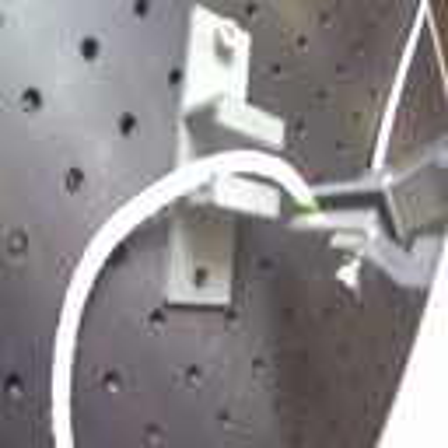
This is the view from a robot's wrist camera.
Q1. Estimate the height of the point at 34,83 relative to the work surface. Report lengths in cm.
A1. Approx. 0.0 cm.

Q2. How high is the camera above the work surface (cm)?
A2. Approx. 12.2 cm.

